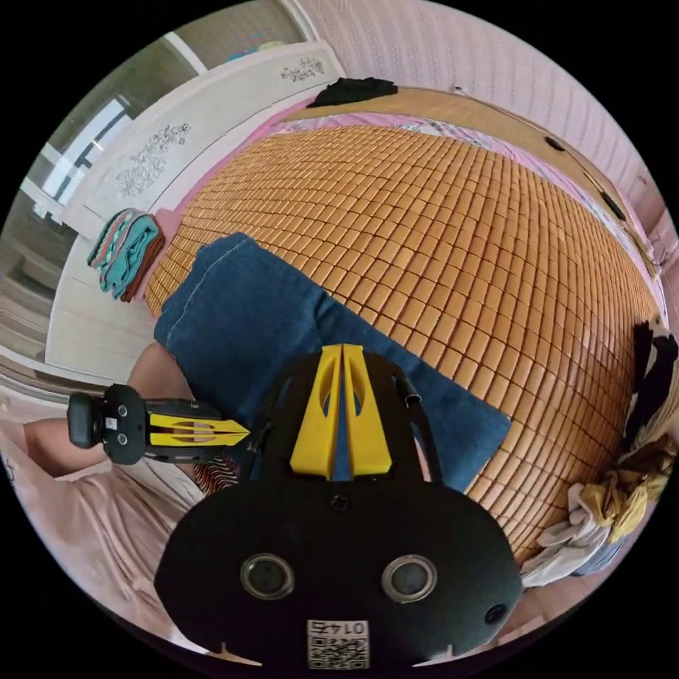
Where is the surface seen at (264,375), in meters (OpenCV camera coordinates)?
(-0.107, 0.040, 0.265)

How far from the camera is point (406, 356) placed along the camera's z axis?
233 millimetres

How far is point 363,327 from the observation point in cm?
25.4

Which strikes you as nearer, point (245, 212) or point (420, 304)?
point (420, 304)

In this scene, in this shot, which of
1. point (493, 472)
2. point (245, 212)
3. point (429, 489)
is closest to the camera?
point (429, 489)

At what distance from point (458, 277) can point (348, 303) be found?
16.4 centimetres

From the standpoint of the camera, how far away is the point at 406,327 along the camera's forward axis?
0.813 ft

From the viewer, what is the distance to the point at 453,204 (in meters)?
0.269

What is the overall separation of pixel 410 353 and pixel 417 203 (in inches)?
10.84

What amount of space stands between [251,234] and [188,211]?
529 mm

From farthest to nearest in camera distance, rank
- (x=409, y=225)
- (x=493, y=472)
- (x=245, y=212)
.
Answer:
(x=245, y=212) > (x=409, y=225) > (x=493, y=472)

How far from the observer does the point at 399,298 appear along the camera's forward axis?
0.846 feet

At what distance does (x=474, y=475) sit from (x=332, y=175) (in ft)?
1.981

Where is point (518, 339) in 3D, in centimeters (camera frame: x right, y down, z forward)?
(23.9, -1.0, 20.4)

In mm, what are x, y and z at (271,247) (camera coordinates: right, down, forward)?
(-131, -187, 334)

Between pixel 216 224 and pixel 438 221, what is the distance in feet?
1.779

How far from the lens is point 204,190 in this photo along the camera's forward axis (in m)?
0.548

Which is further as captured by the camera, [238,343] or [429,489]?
[238,343]

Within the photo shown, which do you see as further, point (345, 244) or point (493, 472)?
point (345, 244)

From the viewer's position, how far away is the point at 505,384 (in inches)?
7.81

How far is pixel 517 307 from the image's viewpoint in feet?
0.693

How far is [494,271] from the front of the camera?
23.2 centimetres

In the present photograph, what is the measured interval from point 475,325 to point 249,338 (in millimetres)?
323
